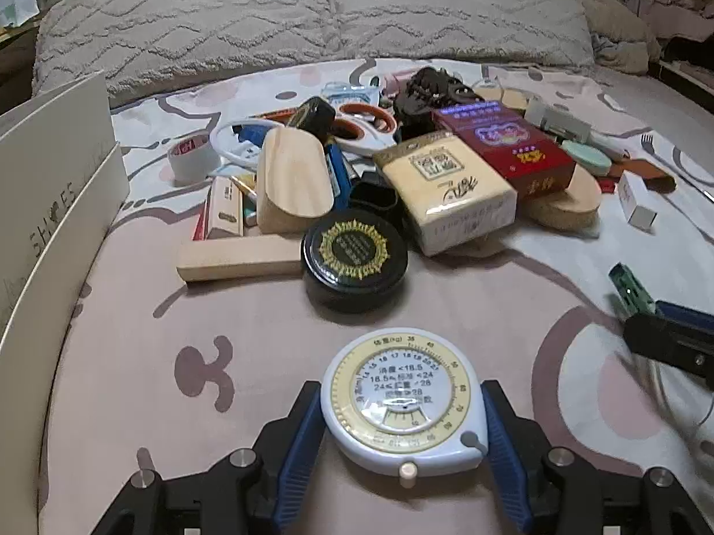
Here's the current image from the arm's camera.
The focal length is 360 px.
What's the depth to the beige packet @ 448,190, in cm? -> 16.7 cm
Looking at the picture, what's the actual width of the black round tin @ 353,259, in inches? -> 1.9 in
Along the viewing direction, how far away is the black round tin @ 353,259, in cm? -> 15.4 cm
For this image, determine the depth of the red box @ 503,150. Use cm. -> 18.9 cm
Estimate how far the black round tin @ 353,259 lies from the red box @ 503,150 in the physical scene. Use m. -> 0.113 m
